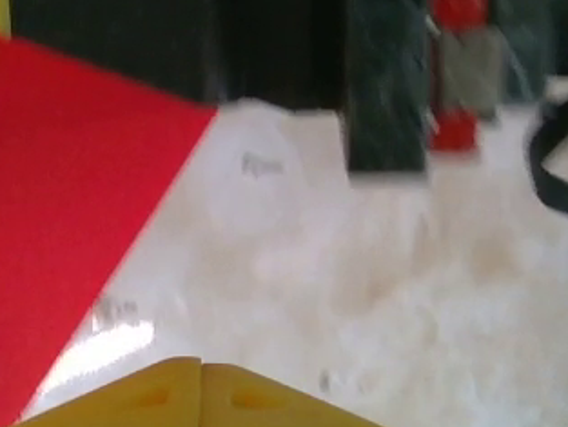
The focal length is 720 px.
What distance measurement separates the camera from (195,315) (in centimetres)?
18.1

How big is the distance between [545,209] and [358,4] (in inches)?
9.30

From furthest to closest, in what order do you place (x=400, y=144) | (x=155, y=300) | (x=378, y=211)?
(x=378, y=211)
(x=155, y=300)
(x=400, y=144)

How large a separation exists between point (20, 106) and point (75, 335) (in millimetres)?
52

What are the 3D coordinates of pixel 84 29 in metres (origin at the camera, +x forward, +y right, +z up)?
(0.093, -0.027, 0.025)

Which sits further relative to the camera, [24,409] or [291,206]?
[291,206]

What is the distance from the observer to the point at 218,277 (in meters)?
0.184

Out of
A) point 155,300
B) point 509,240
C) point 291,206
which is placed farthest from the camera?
point 509,240

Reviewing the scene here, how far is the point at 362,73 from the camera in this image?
7.6 cm

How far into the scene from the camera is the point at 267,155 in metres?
0.189

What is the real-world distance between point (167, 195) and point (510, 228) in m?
0.153

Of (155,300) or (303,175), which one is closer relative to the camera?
(155,300)

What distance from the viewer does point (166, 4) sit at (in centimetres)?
9.0

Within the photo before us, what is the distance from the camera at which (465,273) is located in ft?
0.848

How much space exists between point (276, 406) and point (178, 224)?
0.317ft

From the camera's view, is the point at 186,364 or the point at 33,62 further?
the point at 33,62

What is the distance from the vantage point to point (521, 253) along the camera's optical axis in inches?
11.13

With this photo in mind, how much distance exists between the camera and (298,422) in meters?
0.077

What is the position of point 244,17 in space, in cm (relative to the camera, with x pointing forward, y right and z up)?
(9.3, -0.5, 2.6)

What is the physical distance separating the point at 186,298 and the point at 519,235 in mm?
152

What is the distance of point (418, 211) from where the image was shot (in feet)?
0.775

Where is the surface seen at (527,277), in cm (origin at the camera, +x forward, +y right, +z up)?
(28.8, 9.1, -2.3)

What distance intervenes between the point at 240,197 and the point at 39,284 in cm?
5.7
